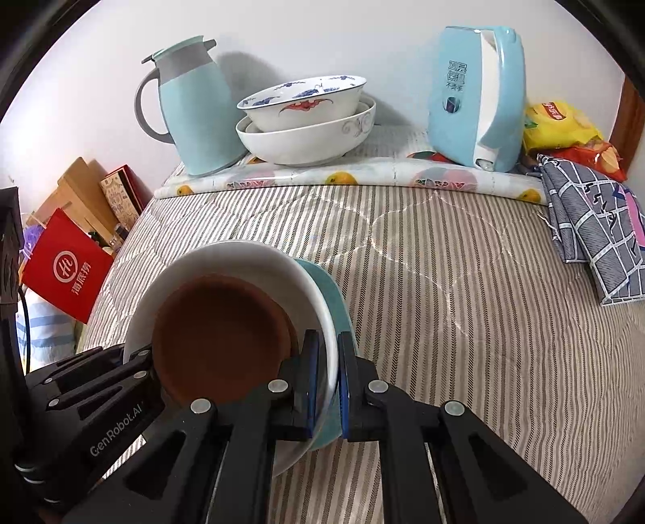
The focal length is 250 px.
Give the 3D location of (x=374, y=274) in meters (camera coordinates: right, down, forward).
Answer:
(0.042, 0.000, 0.219)

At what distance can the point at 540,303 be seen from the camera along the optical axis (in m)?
0.174

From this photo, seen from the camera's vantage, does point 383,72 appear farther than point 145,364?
Yes

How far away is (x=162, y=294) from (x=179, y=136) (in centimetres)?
31.7

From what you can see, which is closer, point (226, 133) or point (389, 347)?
point (389, 347)

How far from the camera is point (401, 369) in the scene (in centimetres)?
17.3

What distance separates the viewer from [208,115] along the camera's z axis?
28.7cm

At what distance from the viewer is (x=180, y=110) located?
260mm

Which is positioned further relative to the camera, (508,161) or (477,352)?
(508,161)

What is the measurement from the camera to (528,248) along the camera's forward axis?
206 millimetres

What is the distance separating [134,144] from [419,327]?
75.4cm

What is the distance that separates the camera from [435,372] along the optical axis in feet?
0.546

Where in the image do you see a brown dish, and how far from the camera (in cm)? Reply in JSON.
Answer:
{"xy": [222, 335], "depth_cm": 11.4}

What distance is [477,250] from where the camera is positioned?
8.51 inches

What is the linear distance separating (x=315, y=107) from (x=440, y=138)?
0.175 m

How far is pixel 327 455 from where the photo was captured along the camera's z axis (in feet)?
0.475

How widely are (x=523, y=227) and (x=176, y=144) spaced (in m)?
0.510

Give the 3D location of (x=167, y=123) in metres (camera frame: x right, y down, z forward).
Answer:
(-0.253, -0.239, 0.279)
